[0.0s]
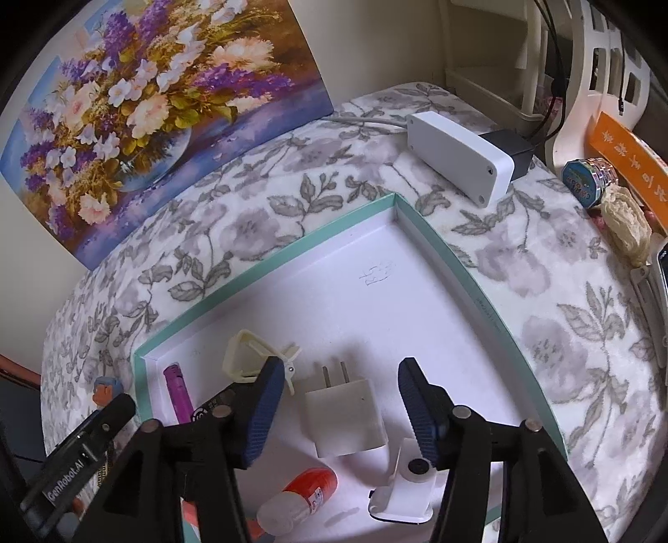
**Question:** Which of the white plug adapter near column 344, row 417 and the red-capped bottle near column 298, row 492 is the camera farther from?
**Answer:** It's the white plug adapter.

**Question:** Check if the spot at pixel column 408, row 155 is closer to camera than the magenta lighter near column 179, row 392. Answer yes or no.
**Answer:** No.

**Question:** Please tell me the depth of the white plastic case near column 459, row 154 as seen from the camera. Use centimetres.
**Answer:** It's roughly 17.9 cm from the lens.

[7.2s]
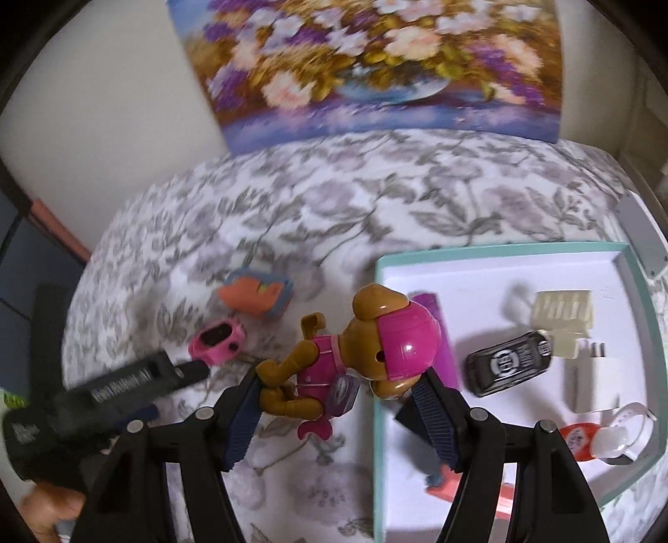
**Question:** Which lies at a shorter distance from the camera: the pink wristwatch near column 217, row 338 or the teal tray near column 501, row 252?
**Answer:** Closer: the teal tray

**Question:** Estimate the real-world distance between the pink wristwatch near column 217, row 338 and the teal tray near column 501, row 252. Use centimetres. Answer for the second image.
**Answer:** I get 25.0 cm.

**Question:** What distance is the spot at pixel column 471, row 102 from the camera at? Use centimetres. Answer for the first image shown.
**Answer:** It's roughly 31.3 cm from the lens.

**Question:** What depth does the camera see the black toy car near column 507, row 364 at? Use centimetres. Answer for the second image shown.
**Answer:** Roughly 13.5 cm from the viewpoint.

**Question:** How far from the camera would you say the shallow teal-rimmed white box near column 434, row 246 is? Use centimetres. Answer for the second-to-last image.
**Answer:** Estimated at 17.1 cm.

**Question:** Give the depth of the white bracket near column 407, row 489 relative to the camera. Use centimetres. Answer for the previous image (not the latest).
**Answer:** Its depth is about 8.6 cm.

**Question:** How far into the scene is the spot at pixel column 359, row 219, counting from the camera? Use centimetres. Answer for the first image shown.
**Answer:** The spot at pixel column 359, row 219 sits about 19.4 cm away.

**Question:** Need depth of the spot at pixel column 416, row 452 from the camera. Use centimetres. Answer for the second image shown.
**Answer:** Depth: 14.9 cm.

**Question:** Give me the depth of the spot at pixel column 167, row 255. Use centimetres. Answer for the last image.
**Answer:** It's roughly 32.6 cm from the lens.

